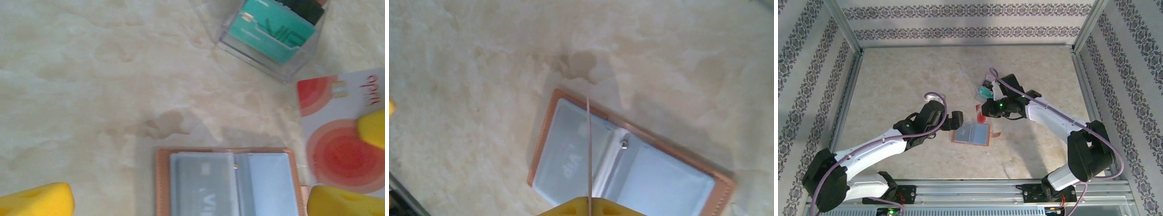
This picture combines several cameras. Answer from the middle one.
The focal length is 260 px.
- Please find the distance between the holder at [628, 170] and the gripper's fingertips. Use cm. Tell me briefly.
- Right now, the holder at [628, 170] is 10.6 cm from the gripper tips.
